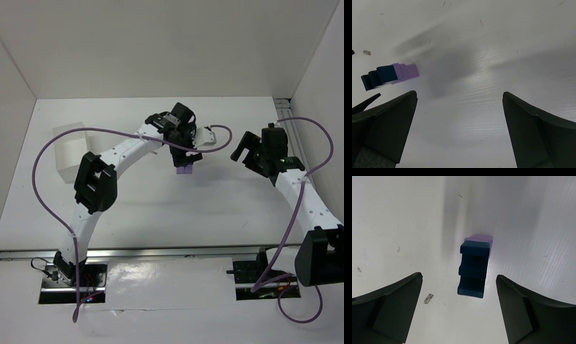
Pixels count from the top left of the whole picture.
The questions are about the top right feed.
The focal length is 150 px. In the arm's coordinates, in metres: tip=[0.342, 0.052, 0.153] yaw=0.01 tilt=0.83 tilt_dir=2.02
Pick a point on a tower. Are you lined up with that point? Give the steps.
Tower: pixel (389, 75)
Spot straight below the gripper: (493, 76)
Error right in the picture ≈ -0.172 m
Error up in the picture ≈ 0.001 m
Picture right, in the arm's axes = (cos(yaw), sin(yaw)) = (cos(0.01), sin(0.01)) = (1.000, 0.010)
Picture up, in the arm's axes = (-sin(yaw), cos(yaw)) = (-0.010, 1.000)
Move = error right * picture right + error up * picture up = -0.172 * (1.000, 0.010) + 0.001 * (-0.010, 1.000) = (-0.172, -0.001) m
New position = tip + move = (0.342, 0.052) + (-0.172, -0.001) = (0.170, 0.051) m
Distance to move = sqrt((-0.172)^2 + (-0.001)^2) = 0.172 m
Lined up (within 0.02 m)? 0.172 >= 0.02, so no
